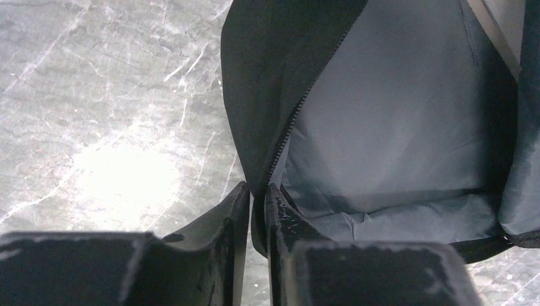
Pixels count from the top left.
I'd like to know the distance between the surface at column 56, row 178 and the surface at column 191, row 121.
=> 4.3 inches
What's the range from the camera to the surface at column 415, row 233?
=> 8.9 inches
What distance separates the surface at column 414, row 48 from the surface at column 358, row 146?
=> 3.4 inches
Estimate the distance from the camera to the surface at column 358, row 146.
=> 8.8 inches
